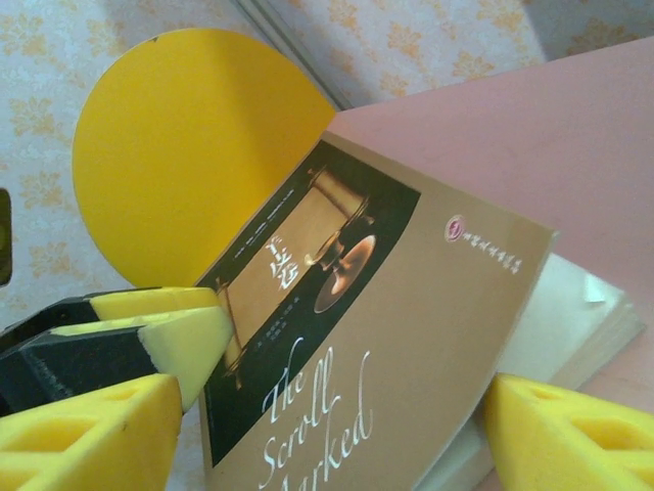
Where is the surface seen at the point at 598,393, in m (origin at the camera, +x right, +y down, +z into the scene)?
(0.067, 0.038, 0.100)

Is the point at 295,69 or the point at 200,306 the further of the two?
the point at 295,69

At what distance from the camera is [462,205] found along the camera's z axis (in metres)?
0.120

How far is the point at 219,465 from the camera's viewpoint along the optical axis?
0.502 feet

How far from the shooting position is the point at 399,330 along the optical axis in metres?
0.118

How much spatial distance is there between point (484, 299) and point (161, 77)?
0.242m

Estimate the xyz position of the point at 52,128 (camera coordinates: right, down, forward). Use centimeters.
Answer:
(-36.7, -15.0, 52.1)

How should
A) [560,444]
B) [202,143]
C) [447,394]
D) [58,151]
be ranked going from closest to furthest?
[560,444] → [447,394] → [202,143] → [58,151]

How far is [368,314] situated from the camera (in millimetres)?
134

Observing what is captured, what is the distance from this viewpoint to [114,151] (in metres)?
0.242

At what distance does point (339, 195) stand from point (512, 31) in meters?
0.327

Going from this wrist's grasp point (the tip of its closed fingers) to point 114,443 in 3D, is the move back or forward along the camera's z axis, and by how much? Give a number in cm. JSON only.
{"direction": "back", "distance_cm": 2.7}

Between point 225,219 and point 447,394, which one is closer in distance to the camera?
point 447,394

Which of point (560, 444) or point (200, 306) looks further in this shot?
point (200, 306)

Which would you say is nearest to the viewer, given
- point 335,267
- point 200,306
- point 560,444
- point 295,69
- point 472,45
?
point 560,444

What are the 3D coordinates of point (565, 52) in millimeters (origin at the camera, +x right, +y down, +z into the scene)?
(225, -182, 380)

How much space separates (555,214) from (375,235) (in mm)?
63

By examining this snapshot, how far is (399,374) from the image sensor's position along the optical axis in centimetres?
10.9

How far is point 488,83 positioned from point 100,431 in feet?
0.732

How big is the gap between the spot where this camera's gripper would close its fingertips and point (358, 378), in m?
0.031

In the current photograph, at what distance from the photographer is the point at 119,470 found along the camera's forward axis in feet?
0.221

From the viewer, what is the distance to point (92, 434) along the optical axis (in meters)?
0.064

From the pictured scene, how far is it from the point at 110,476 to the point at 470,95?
22.3 cm

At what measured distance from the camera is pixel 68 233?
553mm

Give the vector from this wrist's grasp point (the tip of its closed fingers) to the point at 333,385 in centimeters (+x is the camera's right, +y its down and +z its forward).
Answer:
(0.0, 1.1, 3.6)

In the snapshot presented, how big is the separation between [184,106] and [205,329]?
16.7 centimetres

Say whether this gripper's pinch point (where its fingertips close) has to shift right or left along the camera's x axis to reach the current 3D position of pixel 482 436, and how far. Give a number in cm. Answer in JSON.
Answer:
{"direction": "right", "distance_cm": 3.7}
